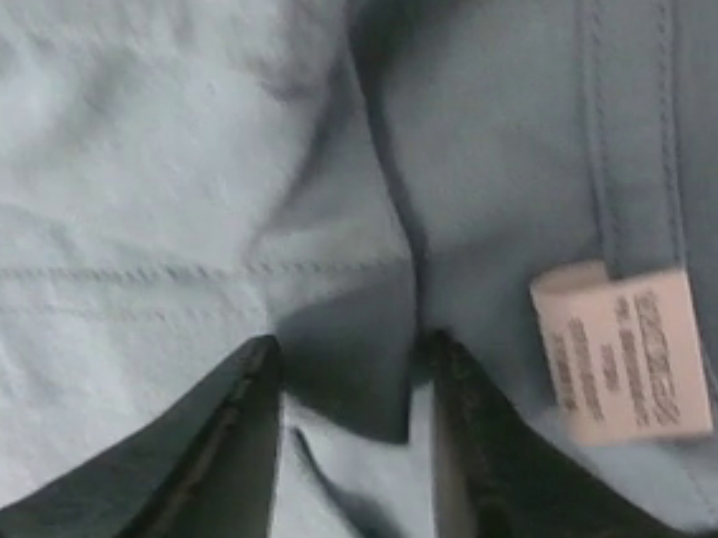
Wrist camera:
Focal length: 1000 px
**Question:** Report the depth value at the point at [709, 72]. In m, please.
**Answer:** 0.121

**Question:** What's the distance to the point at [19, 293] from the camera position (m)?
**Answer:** 0.172

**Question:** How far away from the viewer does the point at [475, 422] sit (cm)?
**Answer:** 10.7

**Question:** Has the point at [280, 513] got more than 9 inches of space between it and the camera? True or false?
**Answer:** False.

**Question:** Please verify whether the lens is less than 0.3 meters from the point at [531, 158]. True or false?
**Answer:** True.

